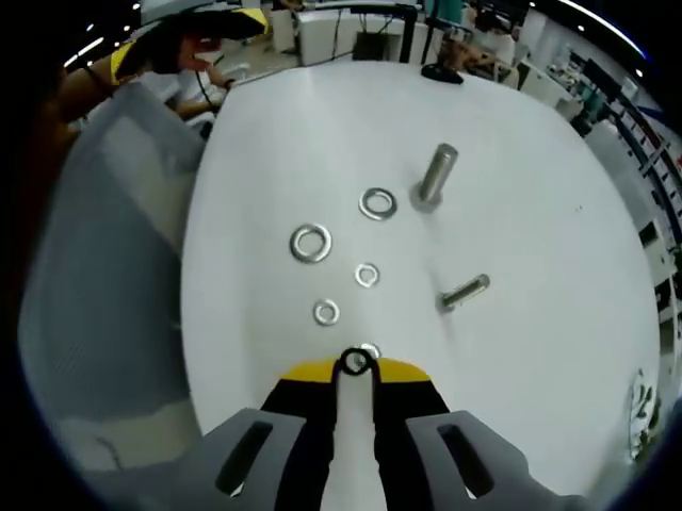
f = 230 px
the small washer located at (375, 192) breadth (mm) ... 34
